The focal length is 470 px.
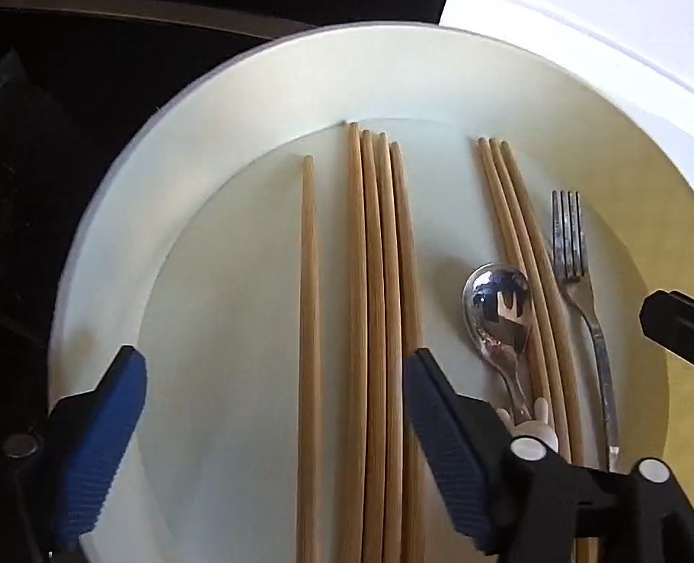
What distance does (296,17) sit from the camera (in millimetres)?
282

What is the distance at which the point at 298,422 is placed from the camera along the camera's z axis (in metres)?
0.172

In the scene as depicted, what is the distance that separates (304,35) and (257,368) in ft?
0.456

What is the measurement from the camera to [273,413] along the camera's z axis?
17.2 cm

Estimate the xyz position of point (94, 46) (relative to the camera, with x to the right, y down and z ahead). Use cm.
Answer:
(-17.7, -16.7, 26.7)

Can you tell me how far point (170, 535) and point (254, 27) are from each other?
306 millimetres

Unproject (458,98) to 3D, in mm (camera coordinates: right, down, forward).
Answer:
(61, -94, 228)

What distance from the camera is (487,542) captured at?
0.070 meters

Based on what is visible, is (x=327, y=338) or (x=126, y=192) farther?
(x=327, y=338)

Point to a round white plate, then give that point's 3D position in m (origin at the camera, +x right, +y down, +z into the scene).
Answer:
(192, 122), at (-0.058, -0.060, 0.164)

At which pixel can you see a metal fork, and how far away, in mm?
(576, 275), 218 mm

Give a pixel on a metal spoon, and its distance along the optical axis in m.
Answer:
(497, 308), 0.190 m

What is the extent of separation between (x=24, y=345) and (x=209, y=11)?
266mm

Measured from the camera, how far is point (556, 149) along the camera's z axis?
0.769ft

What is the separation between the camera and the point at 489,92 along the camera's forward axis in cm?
22.3

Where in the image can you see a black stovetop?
[93,46]

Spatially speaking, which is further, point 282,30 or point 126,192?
point 282,30

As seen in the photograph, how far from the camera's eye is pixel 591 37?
307mm

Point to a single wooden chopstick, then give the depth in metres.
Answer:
(310, 335), 0.186 metres

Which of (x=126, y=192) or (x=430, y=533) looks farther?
(x=430, y=533)

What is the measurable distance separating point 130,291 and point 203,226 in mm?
48

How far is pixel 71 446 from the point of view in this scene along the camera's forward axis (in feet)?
0.236
